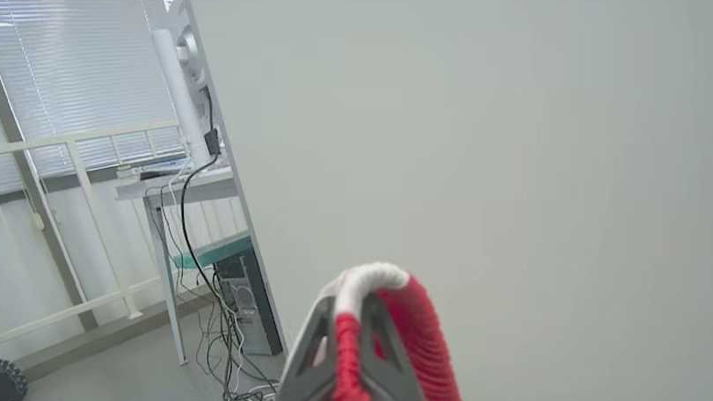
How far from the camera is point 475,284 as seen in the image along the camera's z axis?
0.577 metres

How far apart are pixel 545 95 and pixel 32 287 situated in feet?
7.317

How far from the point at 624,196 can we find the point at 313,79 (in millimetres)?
463

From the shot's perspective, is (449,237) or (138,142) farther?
(138,142)

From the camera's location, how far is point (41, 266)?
195.9cm

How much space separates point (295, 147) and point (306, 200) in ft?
0.311

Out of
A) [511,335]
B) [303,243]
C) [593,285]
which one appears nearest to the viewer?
[593,285]

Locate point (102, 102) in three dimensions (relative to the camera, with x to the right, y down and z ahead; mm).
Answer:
(-1197, -462, 2040)

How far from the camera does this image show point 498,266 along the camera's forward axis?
0.548 m

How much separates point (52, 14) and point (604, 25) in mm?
2193

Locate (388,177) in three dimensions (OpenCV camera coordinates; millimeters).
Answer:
(46, -33, 646)

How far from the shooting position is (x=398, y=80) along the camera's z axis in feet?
1.968

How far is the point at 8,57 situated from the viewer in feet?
6.391

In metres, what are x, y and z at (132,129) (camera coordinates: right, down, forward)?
(-1.090, -0.344, 2.109)

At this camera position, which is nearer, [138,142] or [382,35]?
[382,35]

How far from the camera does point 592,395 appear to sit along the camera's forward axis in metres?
0.491

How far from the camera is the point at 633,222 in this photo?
43.7cm

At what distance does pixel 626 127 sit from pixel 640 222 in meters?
0.093

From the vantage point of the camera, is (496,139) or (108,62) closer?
(496,139)

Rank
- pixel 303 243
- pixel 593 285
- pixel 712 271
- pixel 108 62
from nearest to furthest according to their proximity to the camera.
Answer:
pixel 712 271 → pixel 593 285 → pixel 303 243 → pixel 108 62

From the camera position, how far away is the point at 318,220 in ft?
2.534

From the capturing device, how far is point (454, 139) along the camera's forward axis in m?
0.560

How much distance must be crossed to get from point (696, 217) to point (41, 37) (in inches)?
93.72
